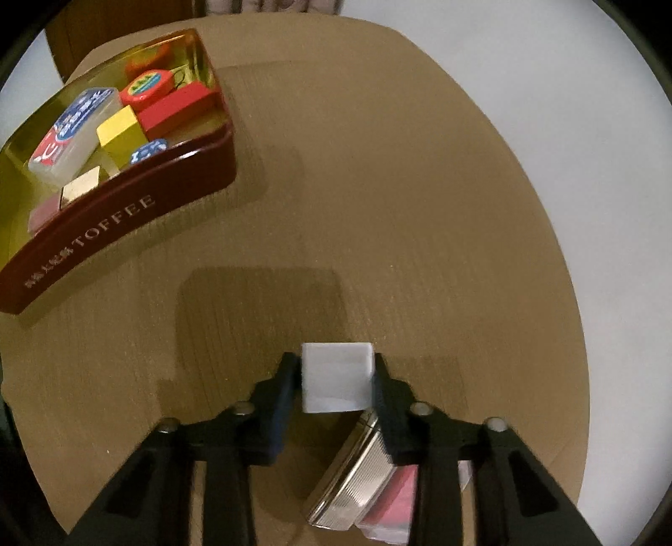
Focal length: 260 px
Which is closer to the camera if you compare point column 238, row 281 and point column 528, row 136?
point column 238, row 281
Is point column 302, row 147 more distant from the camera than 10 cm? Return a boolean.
True
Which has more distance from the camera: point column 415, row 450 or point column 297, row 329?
point column 297, row 329
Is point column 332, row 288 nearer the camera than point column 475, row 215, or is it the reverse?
point column 332, row 288
